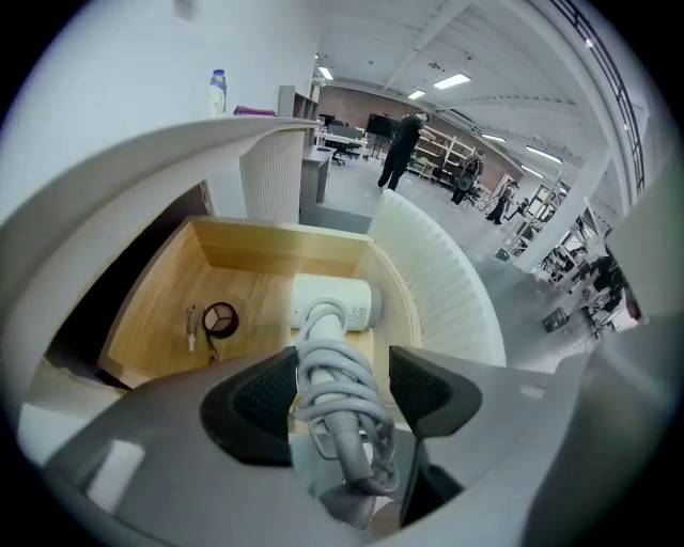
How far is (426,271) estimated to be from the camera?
15.3 cm

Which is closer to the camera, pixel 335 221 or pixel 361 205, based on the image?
pixel 335 221

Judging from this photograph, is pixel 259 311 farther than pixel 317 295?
Yes

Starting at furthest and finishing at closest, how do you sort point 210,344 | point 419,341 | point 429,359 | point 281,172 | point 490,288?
point 490,288, point 281,172, point 210,344, point 419,341, point 429,359

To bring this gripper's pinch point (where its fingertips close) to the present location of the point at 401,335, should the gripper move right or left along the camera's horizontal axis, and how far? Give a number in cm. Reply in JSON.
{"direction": "right", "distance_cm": 6.0}

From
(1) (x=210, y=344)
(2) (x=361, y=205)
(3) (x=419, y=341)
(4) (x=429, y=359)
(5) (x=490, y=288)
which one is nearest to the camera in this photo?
(4) (x=429, y=359)

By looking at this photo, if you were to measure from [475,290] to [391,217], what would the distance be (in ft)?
0.418

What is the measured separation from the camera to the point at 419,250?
0.162 meters

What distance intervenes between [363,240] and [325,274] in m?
0.090

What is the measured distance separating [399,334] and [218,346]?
0.237 metres

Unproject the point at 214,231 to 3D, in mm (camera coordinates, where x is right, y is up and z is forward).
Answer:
(-190, 59, 204)

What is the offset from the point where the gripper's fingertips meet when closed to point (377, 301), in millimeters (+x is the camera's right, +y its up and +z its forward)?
(41, 12, 94)

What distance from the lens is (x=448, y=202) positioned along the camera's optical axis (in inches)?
147.42

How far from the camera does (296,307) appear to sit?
7.04 inches

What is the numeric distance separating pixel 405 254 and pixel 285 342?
19.4 cm

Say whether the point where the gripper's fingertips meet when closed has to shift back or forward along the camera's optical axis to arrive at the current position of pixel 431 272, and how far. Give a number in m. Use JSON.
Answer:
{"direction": "forward", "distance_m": 0.038}

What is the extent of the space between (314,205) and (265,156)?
109.9 centimetres

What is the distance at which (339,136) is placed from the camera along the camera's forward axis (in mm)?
3241

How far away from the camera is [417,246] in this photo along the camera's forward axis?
16.4 centimetres

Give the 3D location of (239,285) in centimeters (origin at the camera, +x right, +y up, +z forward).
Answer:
(-16.8, -2.7, 24.5)

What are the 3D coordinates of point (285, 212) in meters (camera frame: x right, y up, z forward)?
(-0.266, 0.286, 0.748)

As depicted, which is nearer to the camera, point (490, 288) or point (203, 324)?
point (203, 324)

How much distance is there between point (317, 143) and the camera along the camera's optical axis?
11.725ft

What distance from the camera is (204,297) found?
0.215 meters

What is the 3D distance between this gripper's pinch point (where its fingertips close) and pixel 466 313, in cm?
9.2

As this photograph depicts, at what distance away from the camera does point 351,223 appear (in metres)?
1.487

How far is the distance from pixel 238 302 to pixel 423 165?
242.24 inches
